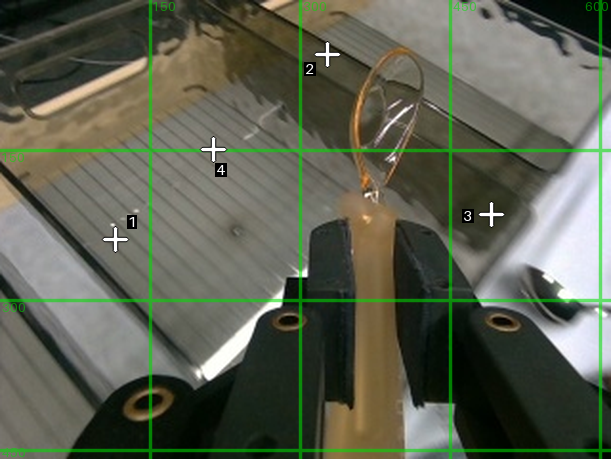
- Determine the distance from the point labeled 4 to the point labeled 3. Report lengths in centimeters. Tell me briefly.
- Close to 18.8cm.
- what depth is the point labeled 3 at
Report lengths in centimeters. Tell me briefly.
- I'd say 21.3cm.
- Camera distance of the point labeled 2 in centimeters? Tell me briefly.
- Roughly 24.4cm.
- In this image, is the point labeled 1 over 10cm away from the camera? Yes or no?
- yes
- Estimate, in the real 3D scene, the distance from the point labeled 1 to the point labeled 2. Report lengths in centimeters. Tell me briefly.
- Straight line: 16.7cm.
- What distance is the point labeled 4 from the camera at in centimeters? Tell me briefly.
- About 29.5cm from the camera.
